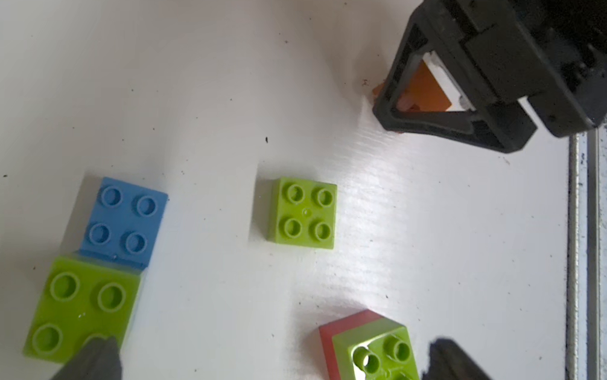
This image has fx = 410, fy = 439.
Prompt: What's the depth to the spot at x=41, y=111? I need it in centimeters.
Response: 19.2

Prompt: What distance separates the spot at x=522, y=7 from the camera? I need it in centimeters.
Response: 13.8

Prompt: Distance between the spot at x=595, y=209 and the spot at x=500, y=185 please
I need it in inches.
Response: 3.0

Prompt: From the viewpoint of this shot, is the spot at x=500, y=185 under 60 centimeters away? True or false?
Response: true

